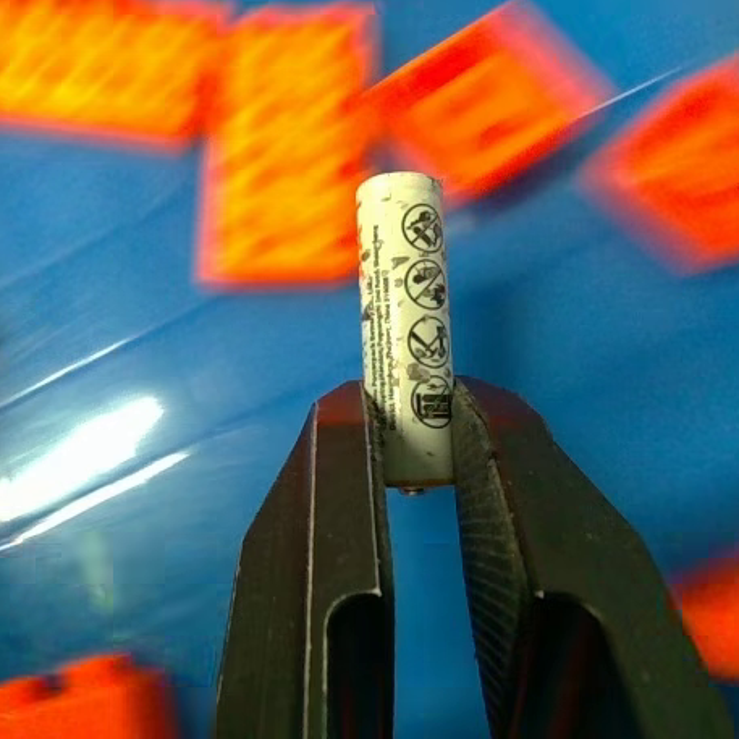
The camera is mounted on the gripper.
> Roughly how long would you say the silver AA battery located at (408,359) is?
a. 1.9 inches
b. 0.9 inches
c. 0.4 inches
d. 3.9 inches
a
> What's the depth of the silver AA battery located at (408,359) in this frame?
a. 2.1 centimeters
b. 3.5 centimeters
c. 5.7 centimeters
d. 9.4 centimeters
d
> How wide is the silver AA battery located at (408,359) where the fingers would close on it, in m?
0.013 meters
